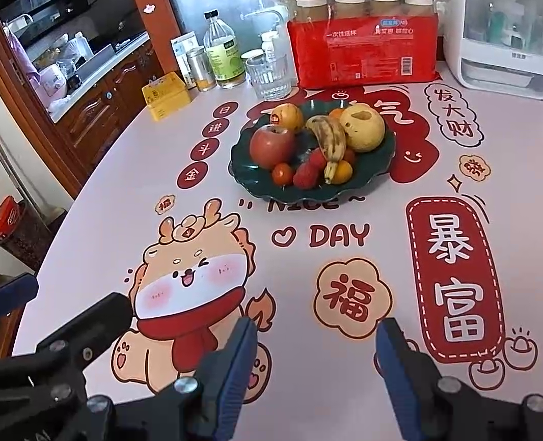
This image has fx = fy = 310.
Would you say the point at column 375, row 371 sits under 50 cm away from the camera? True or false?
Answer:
True
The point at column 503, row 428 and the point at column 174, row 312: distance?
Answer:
It comes to 34.7 cm.
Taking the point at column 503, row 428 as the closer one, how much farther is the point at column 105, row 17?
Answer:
Close to 163.3 cm.
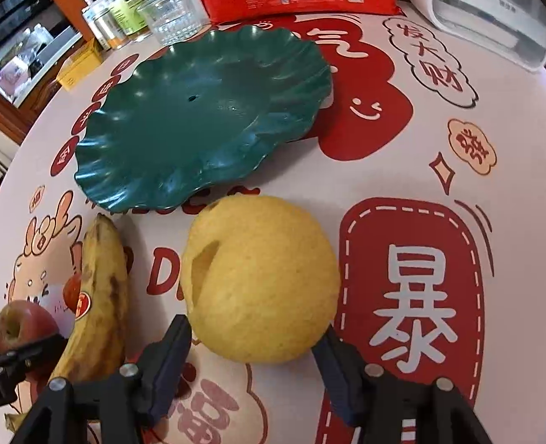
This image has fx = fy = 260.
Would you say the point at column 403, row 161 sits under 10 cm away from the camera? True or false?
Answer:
False
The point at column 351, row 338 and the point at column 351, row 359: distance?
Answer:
It comes to 4.4 cm.
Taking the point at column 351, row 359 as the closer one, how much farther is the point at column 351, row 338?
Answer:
Close to 4.0 cm.
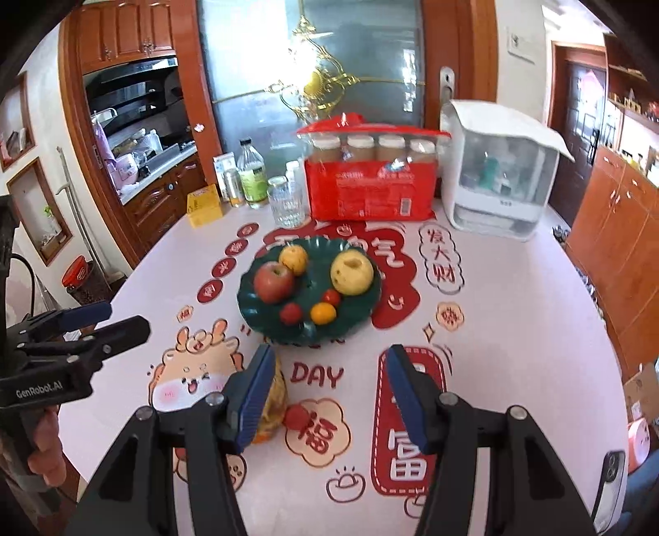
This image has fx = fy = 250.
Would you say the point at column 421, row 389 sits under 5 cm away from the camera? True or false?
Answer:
False
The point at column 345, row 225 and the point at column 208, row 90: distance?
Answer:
It comes to 58.4 cm.
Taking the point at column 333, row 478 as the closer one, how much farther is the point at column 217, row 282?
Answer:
Close to 24.0 cm.
